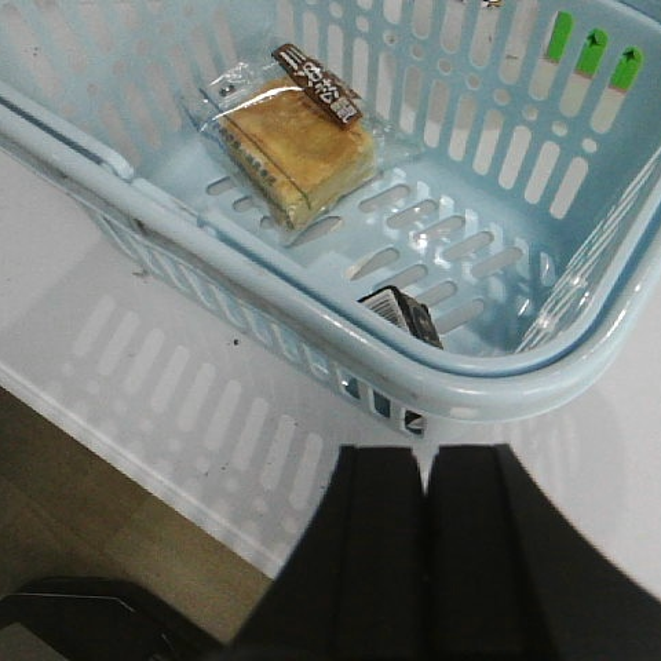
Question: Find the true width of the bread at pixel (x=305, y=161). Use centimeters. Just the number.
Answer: 6.3

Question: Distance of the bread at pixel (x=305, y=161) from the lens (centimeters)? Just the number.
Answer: 40.9

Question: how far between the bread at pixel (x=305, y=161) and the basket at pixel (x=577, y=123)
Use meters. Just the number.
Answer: 0.160

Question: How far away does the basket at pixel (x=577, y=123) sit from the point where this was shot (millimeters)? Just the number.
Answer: 370

